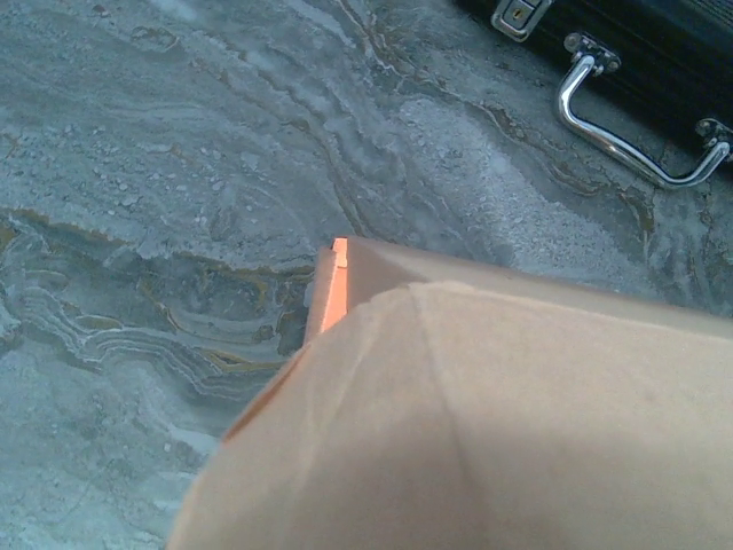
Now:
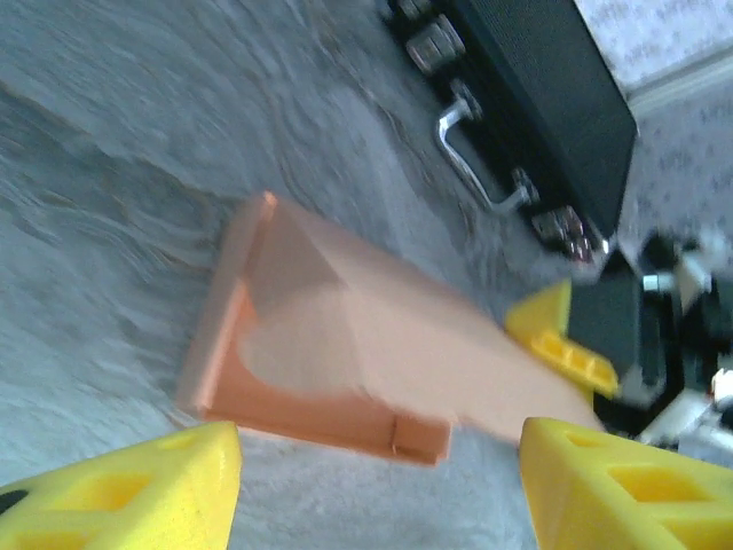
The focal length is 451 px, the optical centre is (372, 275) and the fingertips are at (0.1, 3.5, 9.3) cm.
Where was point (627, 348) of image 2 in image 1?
out of view
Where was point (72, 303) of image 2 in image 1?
[124, 435]
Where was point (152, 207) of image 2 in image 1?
[201, 305]
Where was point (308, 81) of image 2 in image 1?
[370, 106]
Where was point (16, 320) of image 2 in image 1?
[67, 466]
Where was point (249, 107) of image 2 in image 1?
[300, 158]
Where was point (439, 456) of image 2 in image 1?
out of view
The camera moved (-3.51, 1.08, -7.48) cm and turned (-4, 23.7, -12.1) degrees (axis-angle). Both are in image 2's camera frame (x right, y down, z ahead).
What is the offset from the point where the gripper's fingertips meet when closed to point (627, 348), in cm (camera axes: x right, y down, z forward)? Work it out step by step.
Same point in image 1: out of view, so can't triangulate
Estimated depth ~ 20.5 cm
Right of the camera = (x - centre x) * depth / focal length = (627 - 372) * 20.5 / 451 = 11.6 cm
Down from the camera = (y - centre y) * depth / focal length = (348 - 275) * 20.5 / 451 = 3.3 cm
From the fingertips = (right, down, depth) - fingertips = (11.6, 3.3, 20.5) - (0.1, 3.5, 9.3) = (11.5, -0.2, 11.2) cm
Would closing now pinch that exact spot? no
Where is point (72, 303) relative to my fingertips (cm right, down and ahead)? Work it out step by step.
Same point in image 1: (124, 435)
Lens distortion: small
Corrected for the turn = (124, 435) rotated by (4, -23.7, 12.1) degrees = (-247, 360)
Shift in x = -247 - 72 = -319 px
Pixels from centre = -247 - 372 = -619 px
Depth = (focal length * move right - pixels from centre * move ahead) / shift = (451 * (-3.51) - (-619) * (-7.48)) / (-319) = (-1583.01 - 4630.12) / (-319) = -6213.13 / (-319) = 19.5 cm
Right of the camera = (x - centre x) * depth / focal length = (72 - 372) * 19.5 / 451 = -13.0 cm
Down from the camera = (y - centre y) * depth / focal length = (303 - 275) * 19.5 / 451 = 1.2 cm
From the fingertips = (right, down, depth) - fingertips = (-13.0, 1.2, 19.5) - (0.1, 3.5, 9.3) = (-13.1, -2.3, 10.2) cm
Would closing now pinch that exact spot? no
